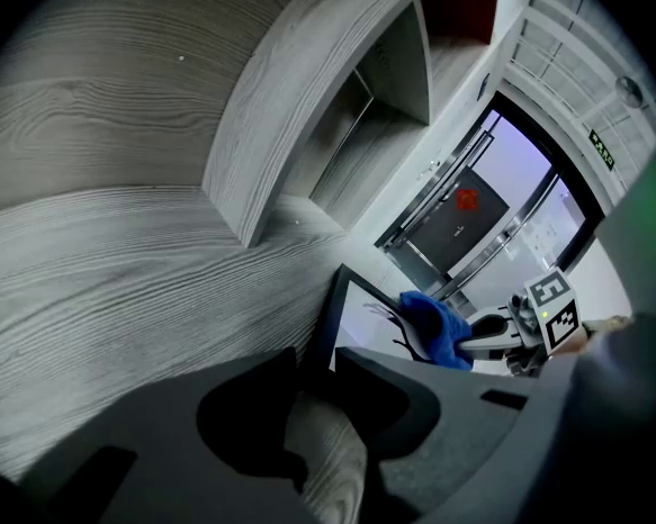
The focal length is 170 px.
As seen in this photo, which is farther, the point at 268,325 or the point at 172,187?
the point at 172,187

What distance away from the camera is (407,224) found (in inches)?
83.78

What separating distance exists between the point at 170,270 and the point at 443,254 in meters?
2.867

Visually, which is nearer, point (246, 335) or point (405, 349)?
point (246, 335)

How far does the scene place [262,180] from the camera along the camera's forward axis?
131mm

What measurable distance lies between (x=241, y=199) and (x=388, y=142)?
0.291 metres

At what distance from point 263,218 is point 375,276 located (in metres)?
0.205

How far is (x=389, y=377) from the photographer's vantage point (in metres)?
0.056

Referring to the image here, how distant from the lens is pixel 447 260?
2.295 m

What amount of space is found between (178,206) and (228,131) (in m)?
0.103

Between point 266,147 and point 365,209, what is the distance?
259 mm

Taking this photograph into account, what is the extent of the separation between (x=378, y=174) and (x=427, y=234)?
7.864 feet

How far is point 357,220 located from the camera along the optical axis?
36.5 centimetres

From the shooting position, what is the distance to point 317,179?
1.220ft

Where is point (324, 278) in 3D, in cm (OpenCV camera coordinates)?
(-0.4, 2.0, 20.5)

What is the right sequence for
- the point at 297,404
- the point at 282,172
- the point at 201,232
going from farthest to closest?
the point at 201,232
the point at 282,172
the point at 297,404

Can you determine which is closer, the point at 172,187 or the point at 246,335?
the point at 246,335

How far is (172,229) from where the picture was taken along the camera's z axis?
129mm

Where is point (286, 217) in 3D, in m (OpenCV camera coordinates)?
(-0.067, -0.073, 0.267)

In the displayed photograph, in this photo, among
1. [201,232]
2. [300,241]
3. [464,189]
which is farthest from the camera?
[464,189]

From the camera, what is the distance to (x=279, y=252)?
195 mm

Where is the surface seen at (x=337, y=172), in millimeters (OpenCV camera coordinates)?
(21, -196, 350)

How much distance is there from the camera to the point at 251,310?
12.3 cm
